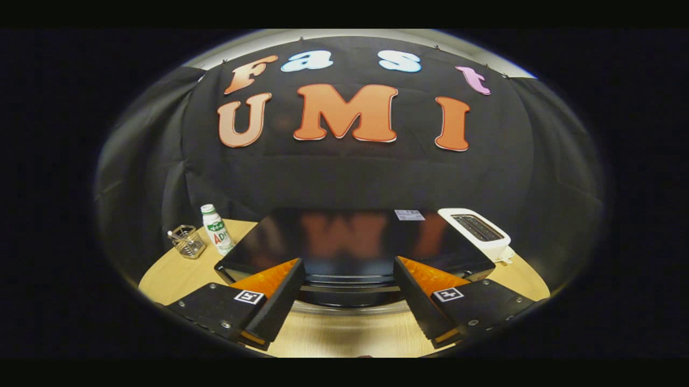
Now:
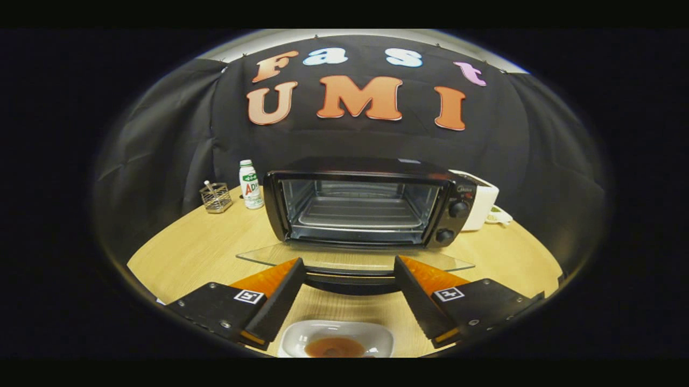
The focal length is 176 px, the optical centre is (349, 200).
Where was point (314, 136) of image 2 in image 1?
[291, 162]
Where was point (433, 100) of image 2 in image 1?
[433, 115]
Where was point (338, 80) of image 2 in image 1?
[320, 91]
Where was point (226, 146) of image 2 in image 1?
[200, 170]
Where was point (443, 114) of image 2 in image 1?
[445, 132]
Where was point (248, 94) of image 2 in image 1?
[219, 109]
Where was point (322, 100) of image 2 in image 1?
[300, 116]
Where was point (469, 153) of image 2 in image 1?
[471, 176]
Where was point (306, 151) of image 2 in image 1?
[283, 180]
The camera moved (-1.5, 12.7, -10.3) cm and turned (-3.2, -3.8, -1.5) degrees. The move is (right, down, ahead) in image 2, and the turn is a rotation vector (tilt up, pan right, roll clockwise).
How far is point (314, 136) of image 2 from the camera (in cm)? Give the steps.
In image 1: (291, 162)
Lens distortion: too large to triangulate
Depth ≈ 76.1 cm
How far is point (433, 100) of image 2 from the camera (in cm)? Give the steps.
In image 1: (433, 115)
Lens distortion: too large to triangulate
Depth ≈ 60.0 cm
